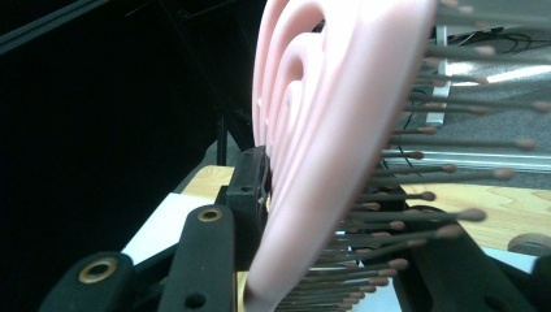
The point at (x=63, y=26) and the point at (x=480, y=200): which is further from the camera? The point at (x=63, y=26)
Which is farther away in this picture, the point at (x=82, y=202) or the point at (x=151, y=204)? The point at (x=151, y=204)
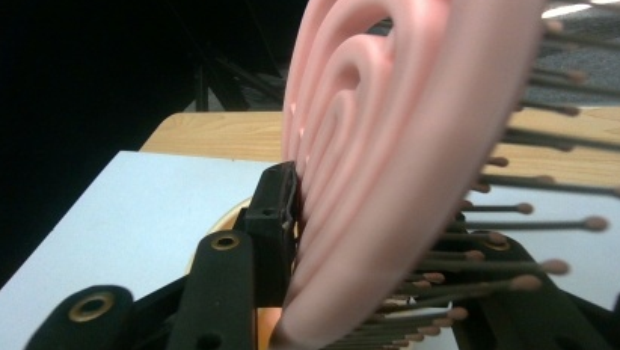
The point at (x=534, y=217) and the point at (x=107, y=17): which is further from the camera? The point at (x=107, y=17)
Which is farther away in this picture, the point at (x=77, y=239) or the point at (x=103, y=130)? The point at (x=103, y=130)
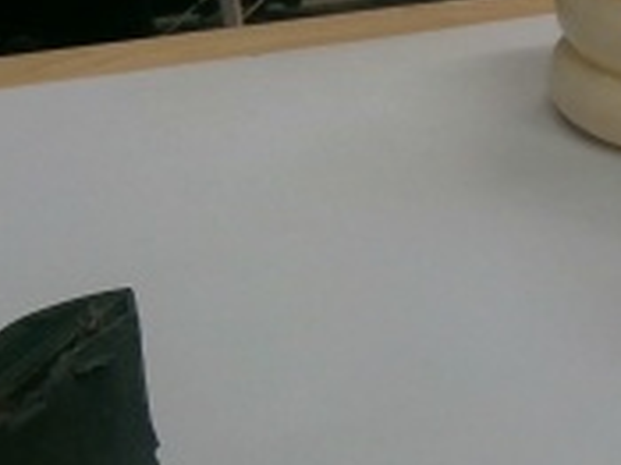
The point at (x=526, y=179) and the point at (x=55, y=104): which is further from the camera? The point at (x=55, y=104)
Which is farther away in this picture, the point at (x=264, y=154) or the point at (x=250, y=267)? The point at (x=264, y=154)
